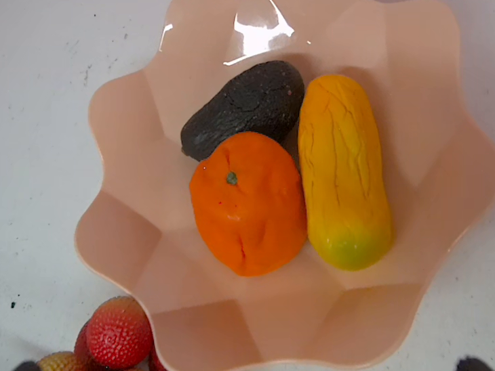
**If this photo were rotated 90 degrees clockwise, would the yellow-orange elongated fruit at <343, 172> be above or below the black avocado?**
below

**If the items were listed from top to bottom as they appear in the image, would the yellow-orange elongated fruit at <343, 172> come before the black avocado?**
no

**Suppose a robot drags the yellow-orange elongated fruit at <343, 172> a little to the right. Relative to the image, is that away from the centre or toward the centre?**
away from the centre

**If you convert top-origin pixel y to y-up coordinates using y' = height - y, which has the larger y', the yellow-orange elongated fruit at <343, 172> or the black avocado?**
the black avocado

